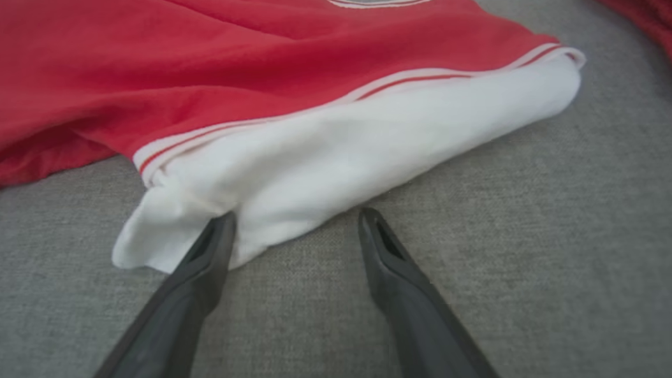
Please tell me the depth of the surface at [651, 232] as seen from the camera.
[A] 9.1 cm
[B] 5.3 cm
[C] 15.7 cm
[A] 9.1 cm
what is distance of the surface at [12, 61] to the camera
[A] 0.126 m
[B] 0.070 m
[A] 0.126 m
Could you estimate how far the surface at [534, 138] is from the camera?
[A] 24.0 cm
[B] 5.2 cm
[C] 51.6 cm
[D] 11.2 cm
[D] 11.2 cm
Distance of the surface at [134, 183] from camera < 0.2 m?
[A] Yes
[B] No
[A] Yes
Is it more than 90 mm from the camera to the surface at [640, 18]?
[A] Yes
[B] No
[A] Yes
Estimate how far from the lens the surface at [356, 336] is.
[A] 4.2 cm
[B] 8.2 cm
[B] 8.2 cm
